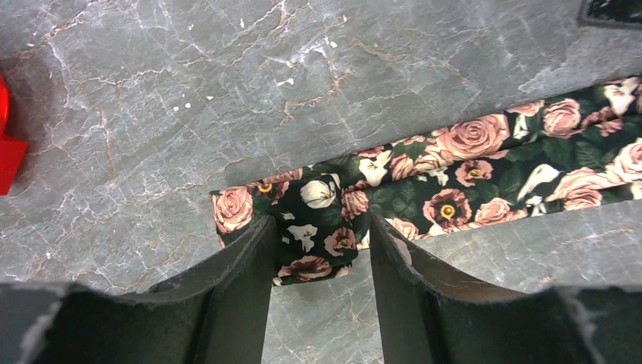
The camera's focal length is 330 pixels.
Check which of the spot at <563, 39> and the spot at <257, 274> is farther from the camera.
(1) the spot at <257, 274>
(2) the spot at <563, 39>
2
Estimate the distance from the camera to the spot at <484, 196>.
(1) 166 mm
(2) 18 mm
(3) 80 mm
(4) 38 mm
1
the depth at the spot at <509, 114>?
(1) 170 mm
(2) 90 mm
1
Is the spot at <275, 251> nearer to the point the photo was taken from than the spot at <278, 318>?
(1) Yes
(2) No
1
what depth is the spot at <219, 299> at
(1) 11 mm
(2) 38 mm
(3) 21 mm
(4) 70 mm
4
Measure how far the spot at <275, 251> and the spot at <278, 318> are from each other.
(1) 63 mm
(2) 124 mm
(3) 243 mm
1
